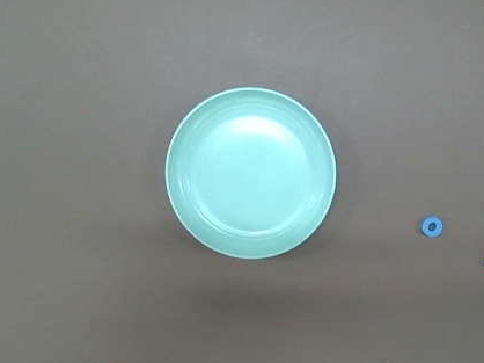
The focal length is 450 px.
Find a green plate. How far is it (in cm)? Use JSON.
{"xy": [251, 173], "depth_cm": 53.9}
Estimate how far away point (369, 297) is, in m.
0.57
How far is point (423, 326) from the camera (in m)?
0.58
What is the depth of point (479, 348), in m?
0.58
